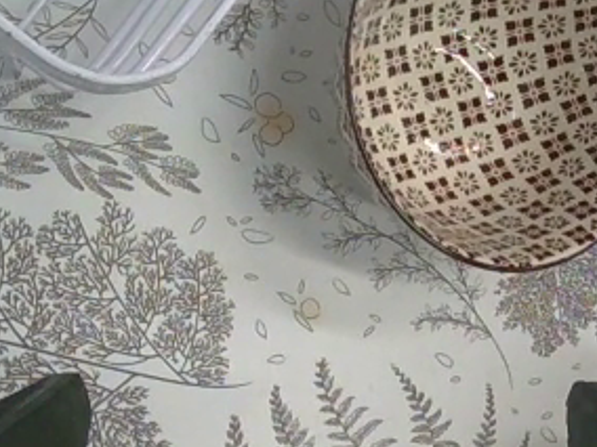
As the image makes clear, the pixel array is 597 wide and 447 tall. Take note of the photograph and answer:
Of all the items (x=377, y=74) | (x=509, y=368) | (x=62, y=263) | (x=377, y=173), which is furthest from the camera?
(x=509, y=368)

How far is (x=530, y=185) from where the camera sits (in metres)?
0.296

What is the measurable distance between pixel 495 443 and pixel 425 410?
3.5cm

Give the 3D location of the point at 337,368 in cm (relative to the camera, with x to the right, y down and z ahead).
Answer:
(1.4, 5.3, 29.5)

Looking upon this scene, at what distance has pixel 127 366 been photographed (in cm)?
27.0

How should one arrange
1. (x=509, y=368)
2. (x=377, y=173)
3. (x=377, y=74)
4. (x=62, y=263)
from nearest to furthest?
(x=377, y=173)
(x=62, y=263)
(x=377, y=74)
(x=509, y=368)

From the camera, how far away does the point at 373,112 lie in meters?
0.290

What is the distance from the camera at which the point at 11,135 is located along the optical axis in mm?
261

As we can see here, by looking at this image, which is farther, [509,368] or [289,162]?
[509,368]

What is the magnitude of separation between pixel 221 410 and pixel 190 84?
0.110 m

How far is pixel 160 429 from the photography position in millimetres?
273

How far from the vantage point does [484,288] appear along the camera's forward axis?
1.044 feet

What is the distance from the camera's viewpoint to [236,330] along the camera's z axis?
0.283m

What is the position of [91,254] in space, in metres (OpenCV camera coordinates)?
(-0.066, 0.010, 0.268)

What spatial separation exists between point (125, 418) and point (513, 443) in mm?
154

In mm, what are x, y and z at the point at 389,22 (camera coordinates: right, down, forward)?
(32, -69, 289)

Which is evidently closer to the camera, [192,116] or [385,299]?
[192,116]

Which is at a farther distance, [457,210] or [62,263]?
[457,210]

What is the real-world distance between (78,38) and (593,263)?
217 millimetres

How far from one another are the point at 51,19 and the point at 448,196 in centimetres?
14.5

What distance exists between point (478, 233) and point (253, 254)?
7.7 centimetres

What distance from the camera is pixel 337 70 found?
0.300 metres

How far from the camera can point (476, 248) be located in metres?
0.256
